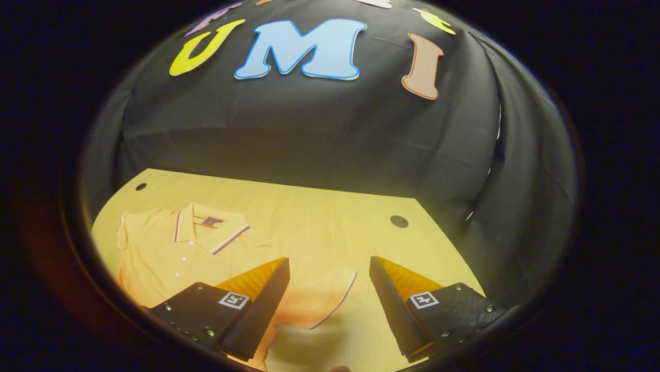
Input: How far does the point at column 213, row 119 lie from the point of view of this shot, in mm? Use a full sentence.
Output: Looking through the camera, the point at column 213, row 119 is about 342 mm away.
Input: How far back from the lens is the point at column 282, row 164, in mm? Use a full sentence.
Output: From the viewpoint of this photo, the point at column 282, row 164 is 445 mm away.
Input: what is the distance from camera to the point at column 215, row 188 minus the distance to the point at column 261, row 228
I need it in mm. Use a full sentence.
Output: The point at column 215, row 188 is farther from the camera than the point at column 261, row 228 by 79 mm.
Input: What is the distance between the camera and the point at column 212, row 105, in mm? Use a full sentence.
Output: In camera coordinates, the point at column 212, row 105 has a depth of 320 mm.
